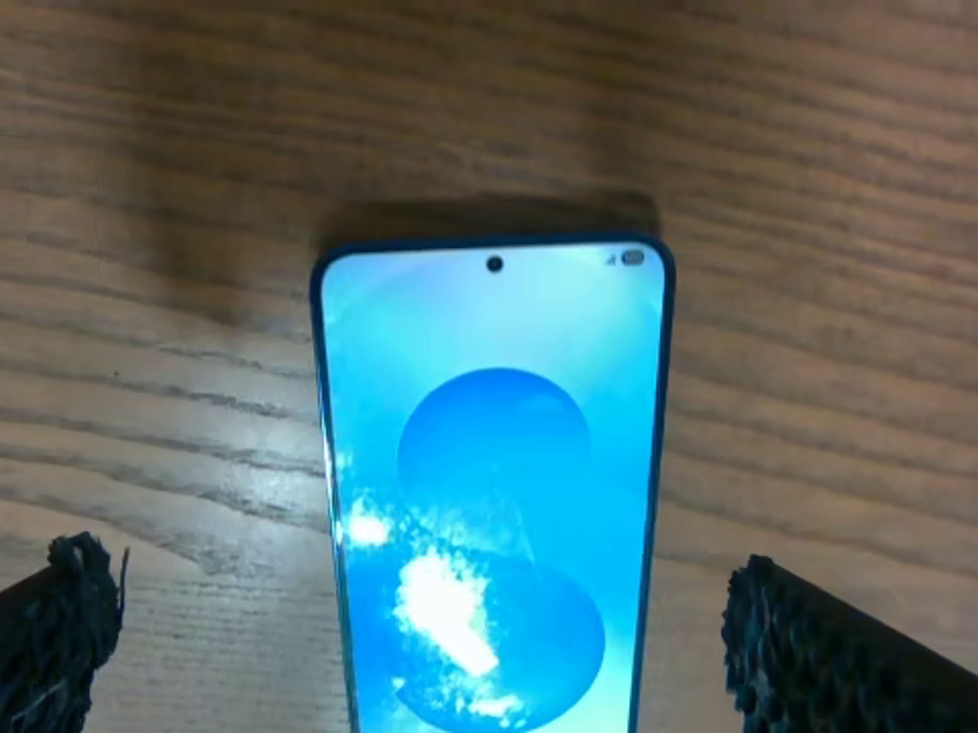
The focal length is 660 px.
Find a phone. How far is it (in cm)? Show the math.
Pixel: (494, 336)
Endpoints: (329, 483), (655, 483)
Apparent span = 655 − 329 = 326 px
Actual span ≈ 7.3 cm
Distance from the camera = focal length × actual span / apparent span = 660 × 7.3 / 326 = 14.8 cm
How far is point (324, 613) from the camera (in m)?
0.169
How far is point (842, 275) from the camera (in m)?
0.149
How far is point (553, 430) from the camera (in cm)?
14.4
